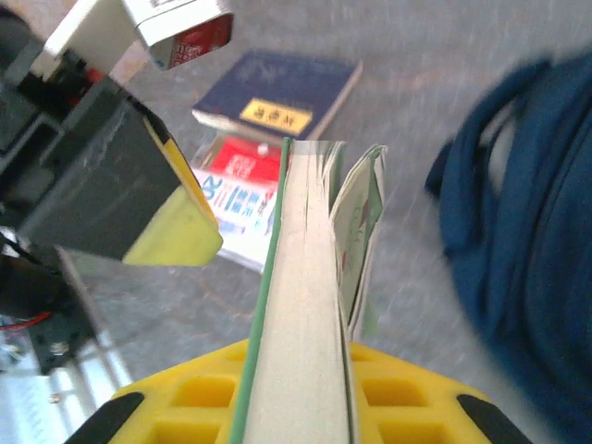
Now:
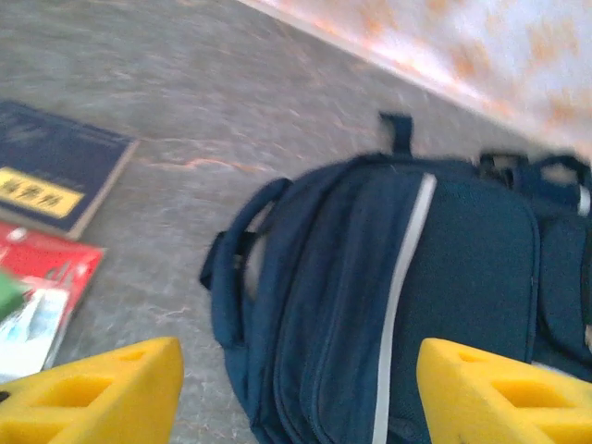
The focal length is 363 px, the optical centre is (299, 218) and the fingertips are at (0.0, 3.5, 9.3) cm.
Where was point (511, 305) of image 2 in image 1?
out of view
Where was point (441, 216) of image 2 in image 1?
out of view
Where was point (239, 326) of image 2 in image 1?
[477, 223]
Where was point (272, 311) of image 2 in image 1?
[533, 187]
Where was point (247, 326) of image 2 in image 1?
[488, 223]
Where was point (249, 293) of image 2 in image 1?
[493, 185]
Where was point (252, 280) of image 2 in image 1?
[496, 171]
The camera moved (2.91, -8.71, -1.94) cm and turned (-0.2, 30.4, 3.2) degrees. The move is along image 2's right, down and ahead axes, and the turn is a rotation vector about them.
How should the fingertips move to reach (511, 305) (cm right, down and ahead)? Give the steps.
Match in image 1: out of view, so can't triangulate
Estimated depth: about 28.0 cm
Right of the camera: about 16.6 cm
Down from the camera: about 6.8 cm
From the fingertips = (right, down, depth) - fingertips = (16.6, 6.8, 28.0) - (0.0, 3.5, 9.3) = (16.6, 3.3, 18.7) cm
If I closed now, would that point be between the fingertips? no
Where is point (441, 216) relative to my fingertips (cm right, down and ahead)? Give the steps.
Match in image 1: out of view, so can't triangulate
Estimated depth: about 29.7 cm
Right of the camera = (x - centre x) * depth / focal length = (441 - 299) * 29.7 / 363 = 11.6 cm
Down from the camera = (y - centre y) * depth / focal length = (216 - 218) * 29.7 / 363 = -0.2 cm
From the fingertips = (right, down, depth) - fingertips = (11.6, -0.2, 29.7) - (0.0, 3.5, 9.3) = (11.6, -3.7, 20.4) cm
If I closed now, would that point be between the fingertips? no
